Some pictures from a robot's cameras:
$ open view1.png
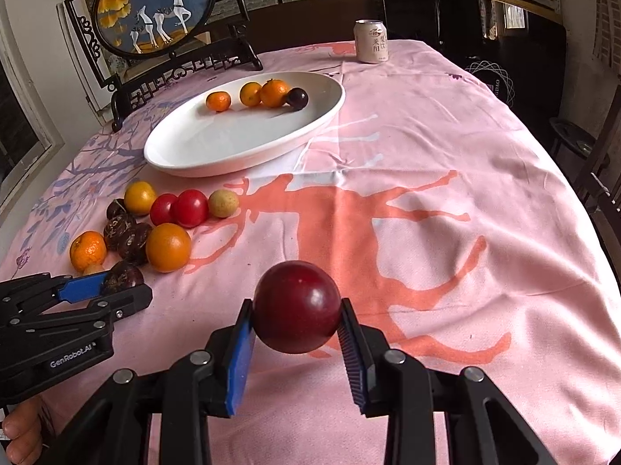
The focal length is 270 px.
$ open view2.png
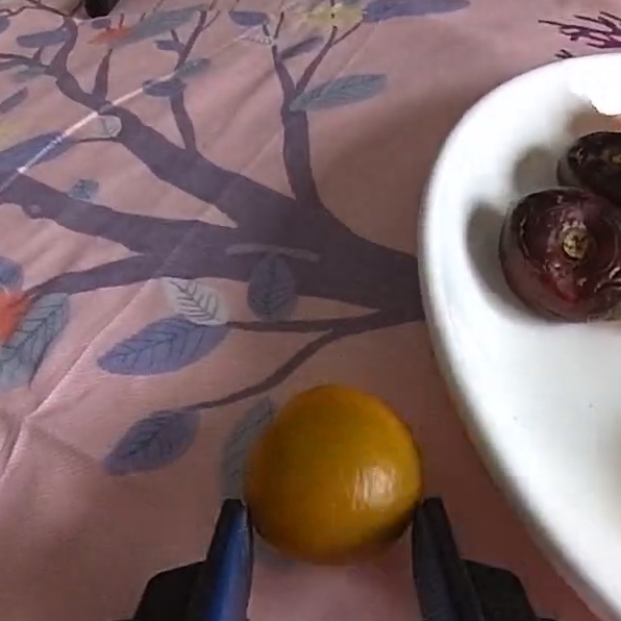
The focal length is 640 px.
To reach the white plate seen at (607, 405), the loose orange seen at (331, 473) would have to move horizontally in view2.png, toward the right.
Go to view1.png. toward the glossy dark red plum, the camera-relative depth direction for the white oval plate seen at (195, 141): closer
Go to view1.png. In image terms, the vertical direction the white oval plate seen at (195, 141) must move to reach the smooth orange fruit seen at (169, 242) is down.
